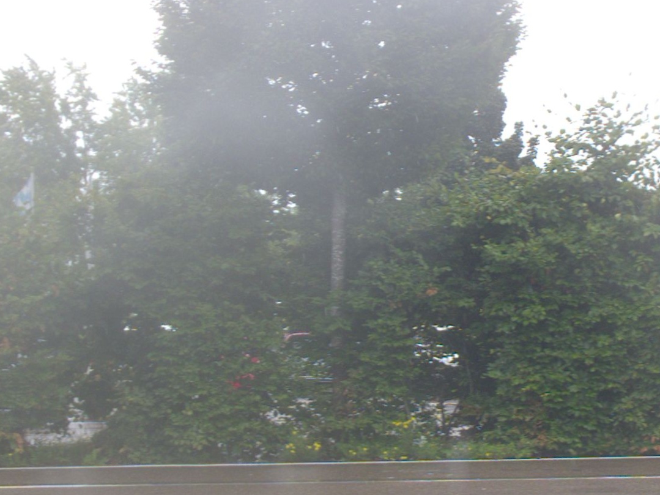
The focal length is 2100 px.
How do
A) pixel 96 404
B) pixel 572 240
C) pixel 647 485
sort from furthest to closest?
pixel 96 404 > pixel 572 240 > pixel 647 485

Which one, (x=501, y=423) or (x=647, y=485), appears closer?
(x=647, y=485)

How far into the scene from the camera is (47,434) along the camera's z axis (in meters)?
18.4

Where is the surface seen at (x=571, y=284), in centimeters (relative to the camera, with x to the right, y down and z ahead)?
(200, 31, 1738)

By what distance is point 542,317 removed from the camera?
1729cm

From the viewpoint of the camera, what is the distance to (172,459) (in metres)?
17.4

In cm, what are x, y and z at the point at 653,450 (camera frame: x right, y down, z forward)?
(268, 167, 1735)

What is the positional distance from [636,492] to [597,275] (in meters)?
3.45

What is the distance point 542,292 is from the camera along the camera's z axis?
17427mm

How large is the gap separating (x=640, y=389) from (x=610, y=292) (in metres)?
0.84

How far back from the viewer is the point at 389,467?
17.5 meters

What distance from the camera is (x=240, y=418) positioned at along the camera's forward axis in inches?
687

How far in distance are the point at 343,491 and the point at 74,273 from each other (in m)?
4.30

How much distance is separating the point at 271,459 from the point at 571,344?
2.74m

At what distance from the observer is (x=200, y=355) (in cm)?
1749

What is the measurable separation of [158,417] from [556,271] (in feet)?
11.6

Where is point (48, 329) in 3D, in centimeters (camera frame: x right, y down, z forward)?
(-235, 68, 1747)

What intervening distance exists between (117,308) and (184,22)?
2.54m

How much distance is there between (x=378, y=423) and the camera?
17.5 meters

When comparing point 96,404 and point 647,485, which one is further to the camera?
point 96,404

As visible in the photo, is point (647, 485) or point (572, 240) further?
point (572, 240)

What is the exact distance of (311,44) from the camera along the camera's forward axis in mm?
17055

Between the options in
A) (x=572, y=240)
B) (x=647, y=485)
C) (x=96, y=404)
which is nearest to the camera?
(x=647, y=485)
